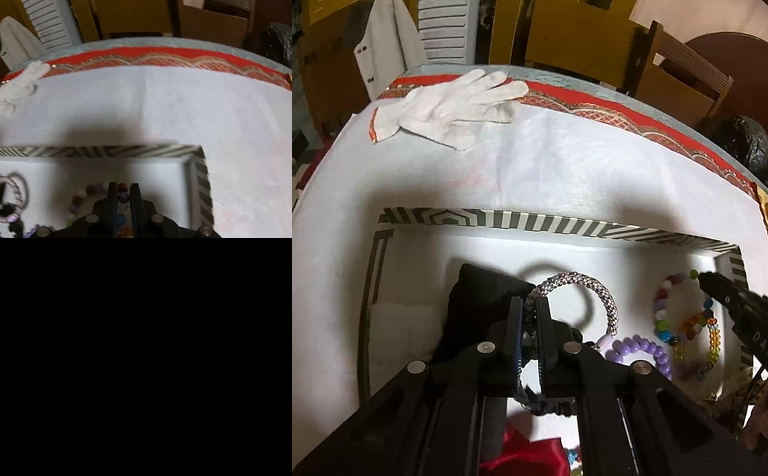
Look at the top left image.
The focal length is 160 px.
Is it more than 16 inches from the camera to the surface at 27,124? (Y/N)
N.
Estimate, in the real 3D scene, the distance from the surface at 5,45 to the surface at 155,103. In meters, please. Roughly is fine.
0.86 meters.
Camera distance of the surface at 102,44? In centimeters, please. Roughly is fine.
33 centimeters.
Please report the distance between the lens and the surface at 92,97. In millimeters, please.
217 millimeters.
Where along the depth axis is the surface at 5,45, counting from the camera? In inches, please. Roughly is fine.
20 inches.
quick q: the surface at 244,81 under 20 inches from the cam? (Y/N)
Y.
